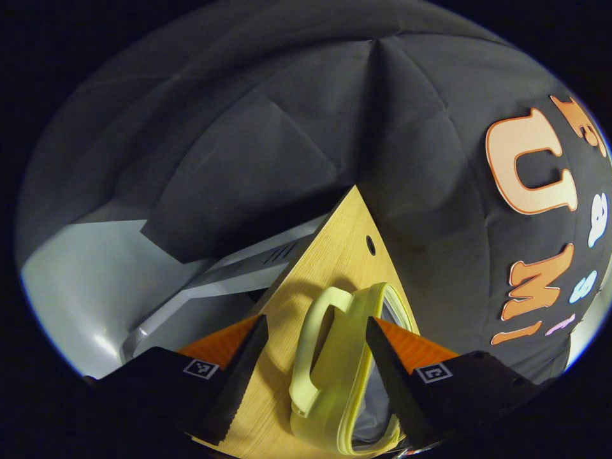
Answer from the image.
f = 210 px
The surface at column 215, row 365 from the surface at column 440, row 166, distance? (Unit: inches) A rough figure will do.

22 inches.

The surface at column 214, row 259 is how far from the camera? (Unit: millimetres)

827 millimetres.

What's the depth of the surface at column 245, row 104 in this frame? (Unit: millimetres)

429 millimetres.

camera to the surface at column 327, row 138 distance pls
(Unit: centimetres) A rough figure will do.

49 centimetres.

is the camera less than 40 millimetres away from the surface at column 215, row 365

No.

